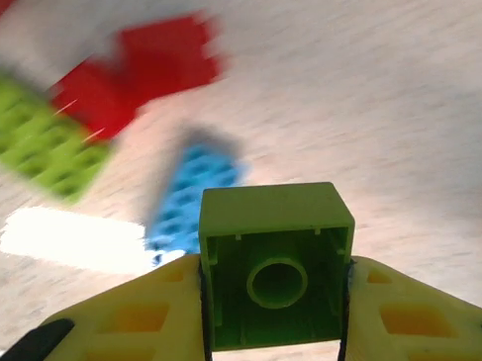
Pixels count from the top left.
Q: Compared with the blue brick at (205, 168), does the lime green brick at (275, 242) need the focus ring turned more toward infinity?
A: No
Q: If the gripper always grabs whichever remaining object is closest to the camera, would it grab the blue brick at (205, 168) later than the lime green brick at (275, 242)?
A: Yes
